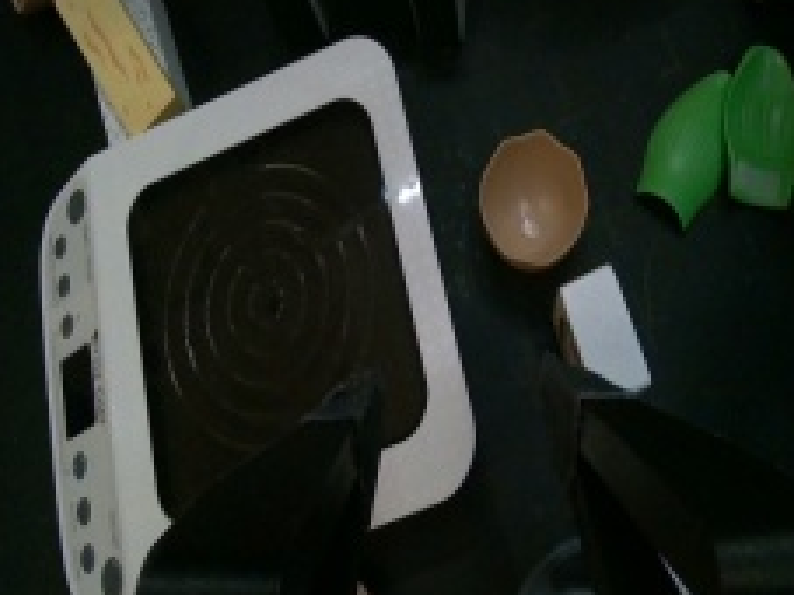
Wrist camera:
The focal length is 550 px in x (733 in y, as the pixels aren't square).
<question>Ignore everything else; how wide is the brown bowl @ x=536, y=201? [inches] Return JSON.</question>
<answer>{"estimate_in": 1.7}</answer>
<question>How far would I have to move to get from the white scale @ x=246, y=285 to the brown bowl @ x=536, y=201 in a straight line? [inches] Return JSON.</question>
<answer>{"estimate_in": 4.9}</answer>
